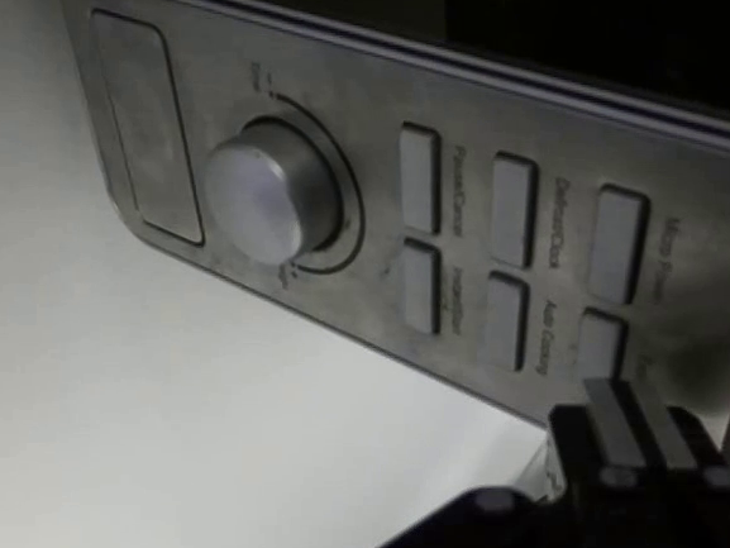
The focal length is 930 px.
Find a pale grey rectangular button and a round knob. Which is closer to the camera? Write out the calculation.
Pale grey rectangular button: pixel (624, 208), depth: about 16.1 cm
Round knob: pixel (270, 179), depth: about 19.6 cm
Comparison: 16.1 < 19.6
Closer to the camera: pale grey rectangular button
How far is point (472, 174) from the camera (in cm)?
17.8
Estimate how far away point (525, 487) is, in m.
0.767
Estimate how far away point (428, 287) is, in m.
0.201
